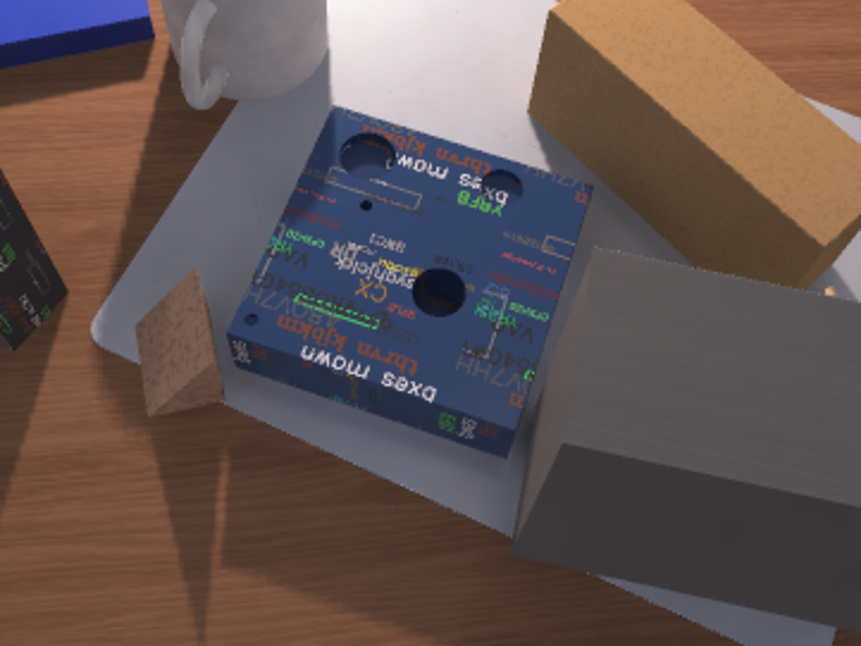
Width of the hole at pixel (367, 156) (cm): 2.9
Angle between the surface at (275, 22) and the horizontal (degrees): 90
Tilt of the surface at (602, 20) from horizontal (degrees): 0
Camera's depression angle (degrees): 66
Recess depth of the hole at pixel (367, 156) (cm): 0.8
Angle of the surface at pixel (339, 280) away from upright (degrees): 90
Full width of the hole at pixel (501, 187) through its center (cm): 2.2
